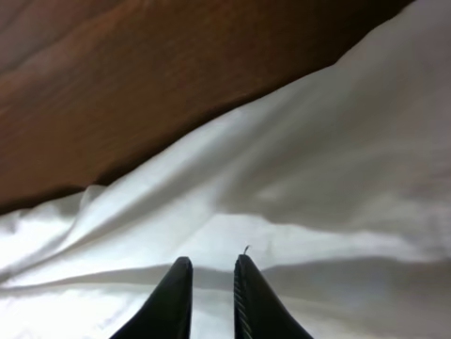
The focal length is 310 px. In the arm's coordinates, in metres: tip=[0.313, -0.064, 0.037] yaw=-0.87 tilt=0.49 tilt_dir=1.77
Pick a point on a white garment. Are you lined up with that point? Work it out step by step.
White garment: pixel (349, 174)
Spot straight below the gripper: (257, 228)
Error right in the picture ≈ 0.035 m
Error up in the picture ≈ 0.027 m
Picture right, in the arm's axes = (cos(yaw), sin(yaw)) = (cos(-0.87), sin(-0.87)) = (0.645, -0.764)
Picture up, in the arm's axes = (-sin(yaw), cos(yaw)) = (0.764, 0.645)
Move = error right × picture right + error up × picture up = 0.035 × (0.645, -0.764) + 0.027 × (0.764, 0.645) = (0.043, -0.009) m
Goal = tip + move = (0.313, -0.064) + (0.043, -0.009) = (0.356, -0.073) m
Length of the move = √(0.043² + (-0.009)²) = 0.044 m
Lined up (within 0.02 m)? 0.044 ≥ 0.02, so no
